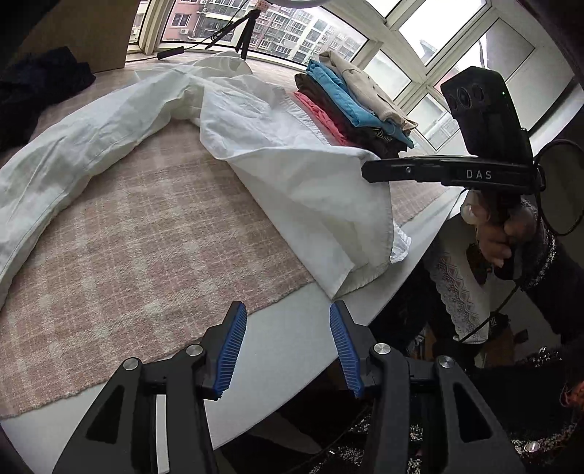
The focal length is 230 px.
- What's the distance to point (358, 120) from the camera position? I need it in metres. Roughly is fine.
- It's 0.39 m away.
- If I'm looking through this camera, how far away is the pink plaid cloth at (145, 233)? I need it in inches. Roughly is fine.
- It's roughly 7 in from the lens.
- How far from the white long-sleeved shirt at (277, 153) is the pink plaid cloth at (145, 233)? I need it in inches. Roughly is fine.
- They're about 6 in apart.
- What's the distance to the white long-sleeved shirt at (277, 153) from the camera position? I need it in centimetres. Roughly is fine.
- Roughly 21 cm.
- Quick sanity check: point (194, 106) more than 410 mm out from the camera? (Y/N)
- N
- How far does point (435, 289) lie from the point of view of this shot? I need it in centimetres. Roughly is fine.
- The depth is 94 cm.
